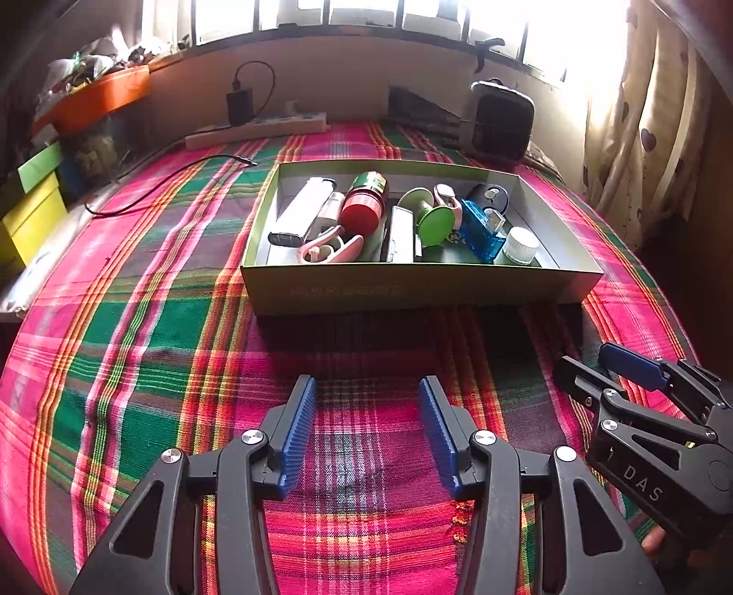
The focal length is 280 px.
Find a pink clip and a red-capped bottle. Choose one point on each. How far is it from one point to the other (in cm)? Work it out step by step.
Pink clip: pixel (330, 247), depth ≈ 16.9 cm
Red-capped bottle: pixel (364, 204), depth ≈ 18.0 cm
Offset in the image plane ≈ 3.9 cm
Depth offset = 18.0 - 16.9 = 1.1 cm
Distance = √(offset in the image plane² + depth offset²) = √(3.9² + 1.1²) = 4.1 cm
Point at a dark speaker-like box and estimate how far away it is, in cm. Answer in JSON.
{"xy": [502, 121], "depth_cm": 32.0}
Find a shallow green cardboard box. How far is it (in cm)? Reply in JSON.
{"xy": [412, 286], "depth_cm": 14.4}
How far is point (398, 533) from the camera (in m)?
0.09
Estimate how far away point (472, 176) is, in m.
0.24
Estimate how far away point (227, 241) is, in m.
0.19
